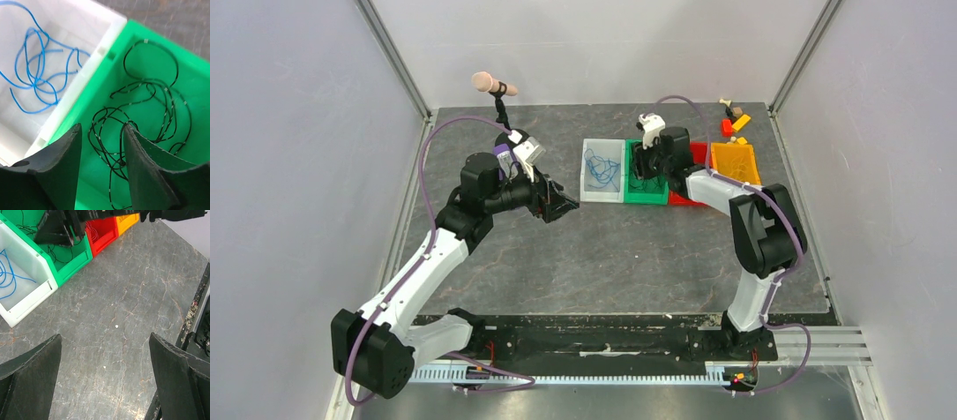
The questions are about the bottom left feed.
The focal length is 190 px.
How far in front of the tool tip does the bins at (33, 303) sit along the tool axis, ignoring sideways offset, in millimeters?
about 161 millimeters
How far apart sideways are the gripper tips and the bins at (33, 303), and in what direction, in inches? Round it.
left 5 inches
